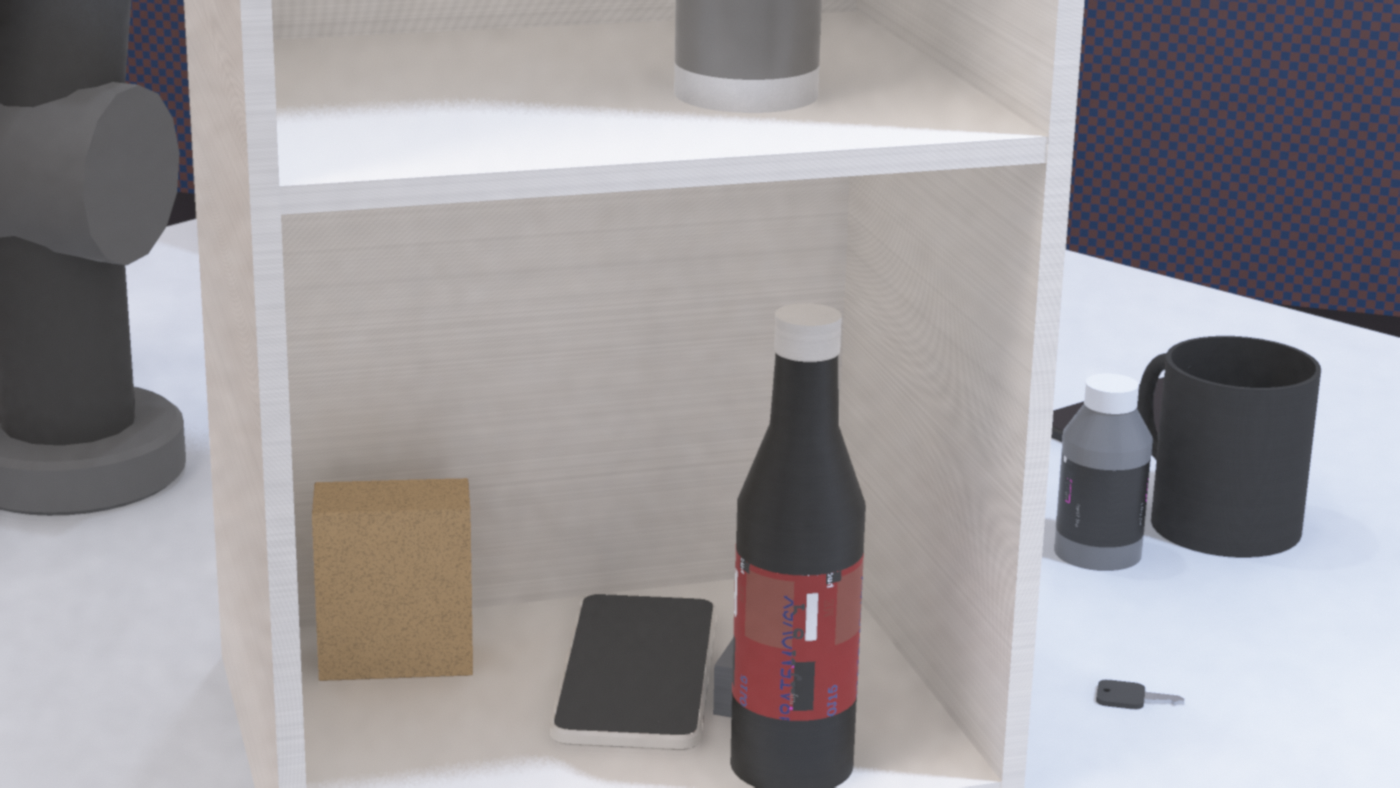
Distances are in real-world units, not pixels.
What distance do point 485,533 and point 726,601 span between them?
0.14m

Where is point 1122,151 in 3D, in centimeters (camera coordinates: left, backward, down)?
(-70.3, -417.6, -40.4)

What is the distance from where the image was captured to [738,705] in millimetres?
1190

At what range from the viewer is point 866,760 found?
4.003 feet

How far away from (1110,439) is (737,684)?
341 mm

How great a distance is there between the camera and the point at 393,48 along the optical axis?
1210mm

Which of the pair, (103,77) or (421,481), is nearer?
(421,481)

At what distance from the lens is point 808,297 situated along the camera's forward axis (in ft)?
4.45

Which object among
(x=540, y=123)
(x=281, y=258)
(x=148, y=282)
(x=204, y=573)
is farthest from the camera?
(x=148, y=282)

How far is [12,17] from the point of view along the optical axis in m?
1.44

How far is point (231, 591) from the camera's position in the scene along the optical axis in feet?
4.07

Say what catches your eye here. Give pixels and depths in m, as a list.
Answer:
- key (1130, 695): 1.305 m

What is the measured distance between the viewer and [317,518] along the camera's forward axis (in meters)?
1.25

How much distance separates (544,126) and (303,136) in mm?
103

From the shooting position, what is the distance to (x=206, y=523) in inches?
58.65

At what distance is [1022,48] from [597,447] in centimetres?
36.4

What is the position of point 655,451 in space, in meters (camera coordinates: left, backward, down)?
(0.024, -1.363, 0.031)

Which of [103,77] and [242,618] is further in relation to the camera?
[103,77]
